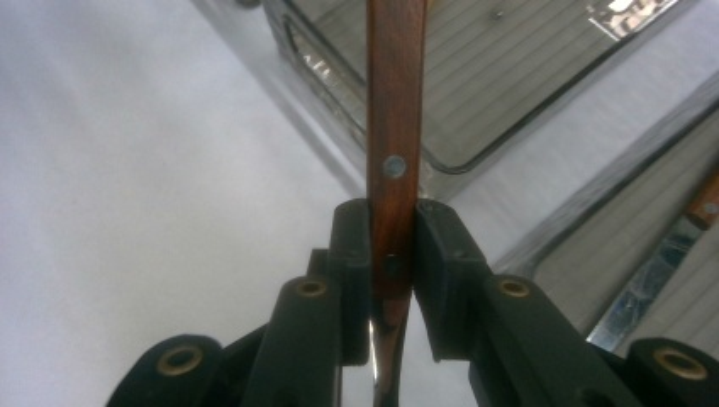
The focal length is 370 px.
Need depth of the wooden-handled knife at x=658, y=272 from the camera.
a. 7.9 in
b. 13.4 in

a. 7.9 in

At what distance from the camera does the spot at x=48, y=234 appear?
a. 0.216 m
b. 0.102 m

a. 0.216 m

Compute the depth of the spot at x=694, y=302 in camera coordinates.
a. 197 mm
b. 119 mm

a. 197 mm

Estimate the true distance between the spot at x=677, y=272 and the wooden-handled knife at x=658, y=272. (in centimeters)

1.0 cm.

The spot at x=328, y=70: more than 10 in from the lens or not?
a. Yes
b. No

b. No

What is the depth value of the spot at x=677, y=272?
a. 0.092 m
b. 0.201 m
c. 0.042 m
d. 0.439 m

b. 0.201 m

